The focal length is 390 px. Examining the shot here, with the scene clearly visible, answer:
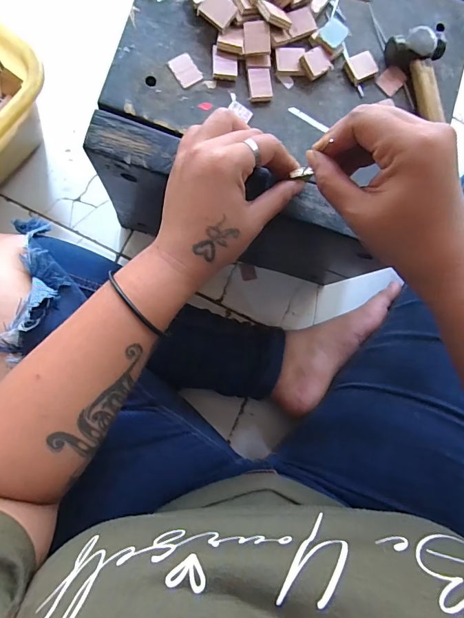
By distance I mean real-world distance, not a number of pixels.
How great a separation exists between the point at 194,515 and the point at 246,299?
32.3cm

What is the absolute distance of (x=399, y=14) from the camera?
0.332 meters

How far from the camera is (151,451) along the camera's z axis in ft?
1.120

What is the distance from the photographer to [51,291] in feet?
1.085

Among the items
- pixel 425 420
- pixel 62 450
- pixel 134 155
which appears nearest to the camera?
pixel 62 450

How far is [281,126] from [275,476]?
298 millimetres

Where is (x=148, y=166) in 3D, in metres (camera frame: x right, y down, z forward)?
(-0.064, -0.109, 0.295)

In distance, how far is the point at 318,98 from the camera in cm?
31.7

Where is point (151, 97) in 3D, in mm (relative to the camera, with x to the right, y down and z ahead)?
(-62, -162, 296)

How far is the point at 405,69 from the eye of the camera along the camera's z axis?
326mm

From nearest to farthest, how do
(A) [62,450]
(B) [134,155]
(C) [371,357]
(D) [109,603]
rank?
(D) [109,603], (A) [62,450], (B) [134,155], (C) [371,357]

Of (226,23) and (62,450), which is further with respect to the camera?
(226,23)

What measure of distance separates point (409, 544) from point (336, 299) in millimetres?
361

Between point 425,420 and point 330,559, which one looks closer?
point 330,559

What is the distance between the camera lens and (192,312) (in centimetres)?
43.8

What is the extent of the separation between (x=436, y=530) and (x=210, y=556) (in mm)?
127

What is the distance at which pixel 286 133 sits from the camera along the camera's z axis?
0.311m

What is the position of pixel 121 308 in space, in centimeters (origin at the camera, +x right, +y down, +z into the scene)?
(-7.2, 0.0, 25.1)

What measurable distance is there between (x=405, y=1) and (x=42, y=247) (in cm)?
38.7

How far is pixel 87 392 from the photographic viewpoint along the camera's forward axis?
0.244 m

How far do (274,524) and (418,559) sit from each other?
0.072m

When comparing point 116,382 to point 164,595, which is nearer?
point 164,595

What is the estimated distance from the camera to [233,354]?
0.451 metres
